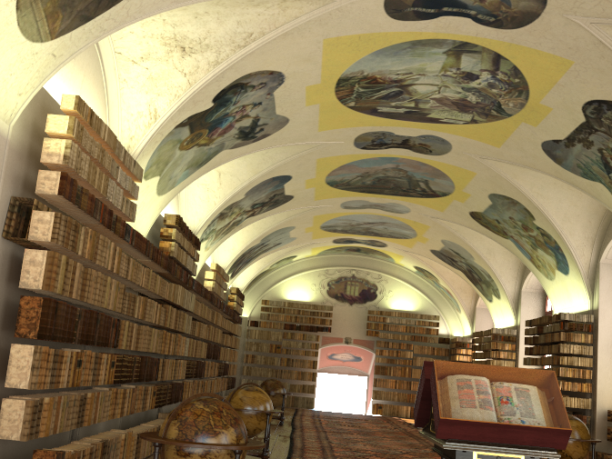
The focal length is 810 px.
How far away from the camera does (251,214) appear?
81.1 ft

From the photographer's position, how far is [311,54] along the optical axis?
45.9 feet

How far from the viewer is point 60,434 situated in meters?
12.6

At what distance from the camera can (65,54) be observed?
31.4ft

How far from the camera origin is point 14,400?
9.19 metres

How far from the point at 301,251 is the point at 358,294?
4090 millimetres

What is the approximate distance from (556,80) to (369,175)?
31.8 feet

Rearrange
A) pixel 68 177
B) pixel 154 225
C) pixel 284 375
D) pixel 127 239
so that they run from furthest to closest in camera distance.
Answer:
1. pixel 284 375
2. pixel 154 225
3. pixel 127 239
4. pixel 68 177

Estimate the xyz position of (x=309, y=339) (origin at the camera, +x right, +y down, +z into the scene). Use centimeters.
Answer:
(18, 514, 3778)

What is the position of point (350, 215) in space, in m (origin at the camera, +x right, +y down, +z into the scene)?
(1.64, -0.50, 29.65)

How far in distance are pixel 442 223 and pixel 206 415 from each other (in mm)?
20686

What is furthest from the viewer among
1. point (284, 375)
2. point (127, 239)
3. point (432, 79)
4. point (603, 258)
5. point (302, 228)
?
point (284, 375)

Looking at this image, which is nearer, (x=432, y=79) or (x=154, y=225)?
(x=432, y=79)

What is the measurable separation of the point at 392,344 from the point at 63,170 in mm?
29279

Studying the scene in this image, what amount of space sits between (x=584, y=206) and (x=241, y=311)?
1890 centimetres

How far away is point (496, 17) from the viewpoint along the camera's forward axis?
1263 centimetres

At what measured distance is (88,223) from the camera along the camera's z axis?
1152cm

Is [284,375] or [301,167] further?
[284,375]

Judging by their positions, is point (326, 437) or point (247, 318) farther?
point (247, 318)

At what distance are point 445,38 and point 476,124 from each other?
14.1 ft

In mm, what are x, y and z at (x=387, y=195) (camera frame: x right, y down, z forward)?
(2645, -1088, 25968)

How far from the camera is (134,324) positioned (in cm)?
1419

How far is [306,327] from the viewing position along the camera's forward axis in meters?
37.9
